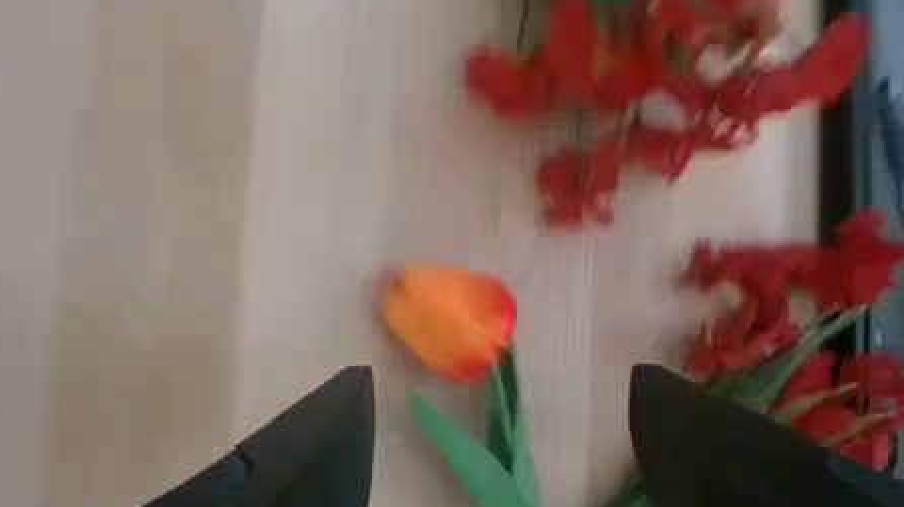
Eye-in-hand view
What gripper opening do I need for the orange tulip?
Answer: ~4.3 centimetres
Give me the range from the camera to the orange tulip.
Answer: ~19.9 centimetres
